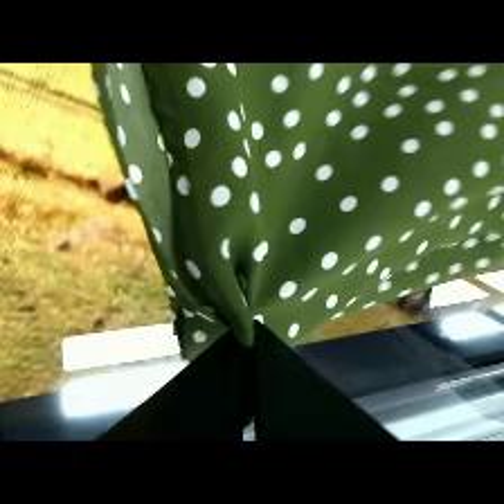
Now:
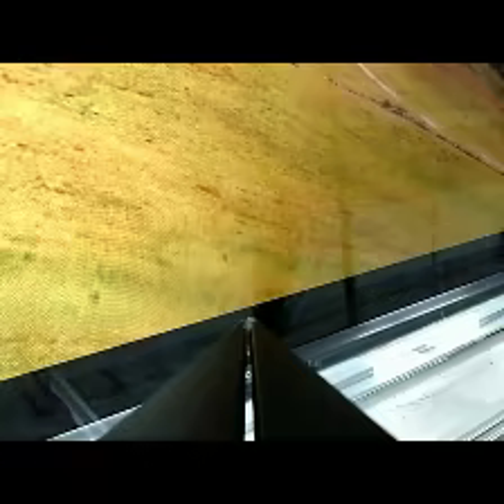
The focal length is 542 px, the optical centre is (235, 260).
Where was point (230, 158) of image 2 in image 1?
out of view
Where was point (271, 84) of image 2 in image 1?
out of view
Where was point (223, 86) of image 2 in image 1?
out of view
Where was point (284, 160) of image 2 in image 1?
out of view
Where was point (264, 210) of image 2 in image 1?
out of view
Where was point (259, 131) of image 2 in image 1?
out of view
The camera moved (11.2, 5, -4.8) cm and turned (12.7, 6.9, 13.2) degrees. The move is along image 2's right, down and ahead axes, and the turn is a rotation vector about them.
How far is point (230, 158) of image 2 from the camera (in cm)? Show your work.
In image 1: out of view, so can't triangulate
Depth ≈ 34.6 cm
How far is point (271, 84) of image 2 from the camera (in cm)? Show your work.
In image 1: out of view, so can't triangulate
Depth ≈ 35.8 cm
